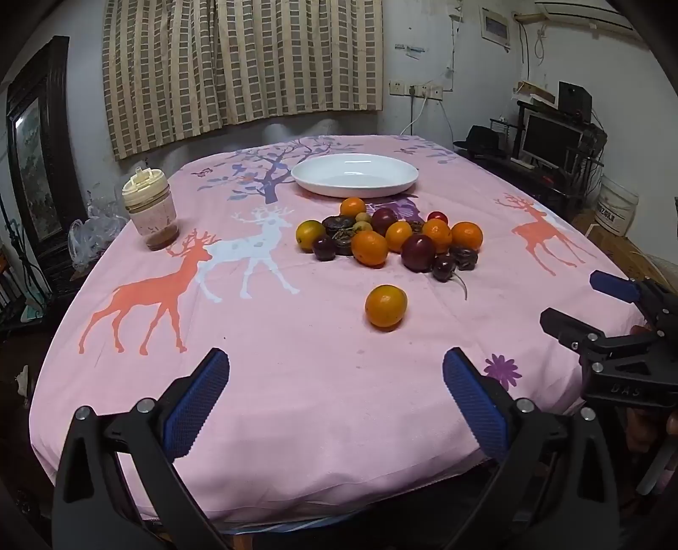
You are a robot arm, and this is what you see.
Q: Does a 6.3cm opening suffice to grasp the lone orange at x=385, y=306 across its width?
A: yes
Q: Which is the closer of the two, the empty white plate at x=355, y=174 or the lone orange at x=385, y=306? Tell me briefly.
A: Looks like the lone orange.
